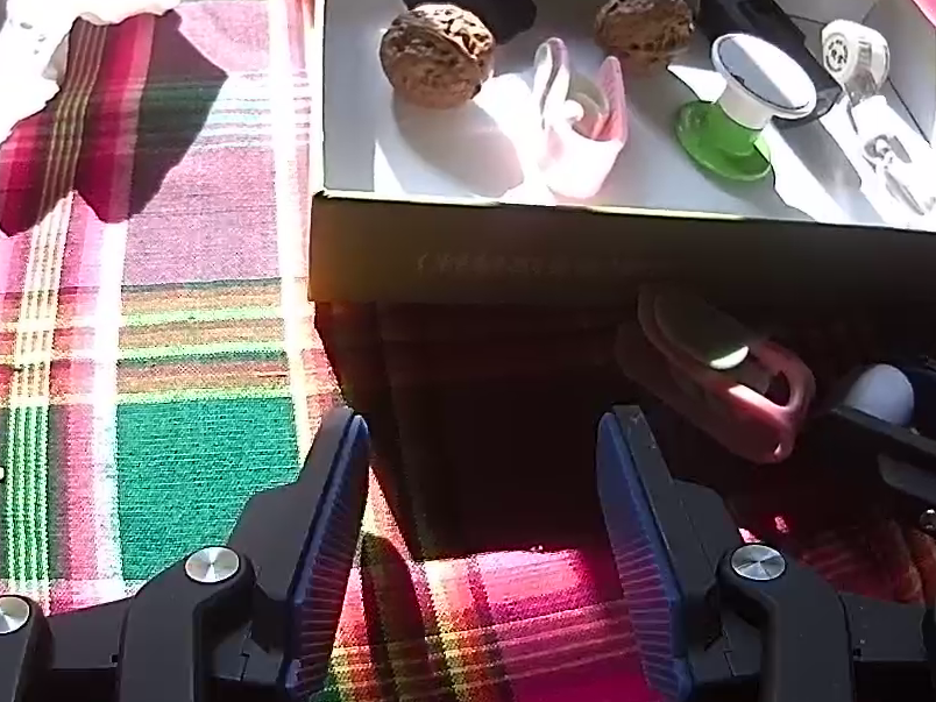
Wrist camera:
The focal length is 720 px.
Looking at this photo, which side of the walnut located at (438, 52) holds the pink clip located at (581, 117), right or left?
right

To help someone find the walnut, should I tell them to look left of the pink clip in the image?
yes

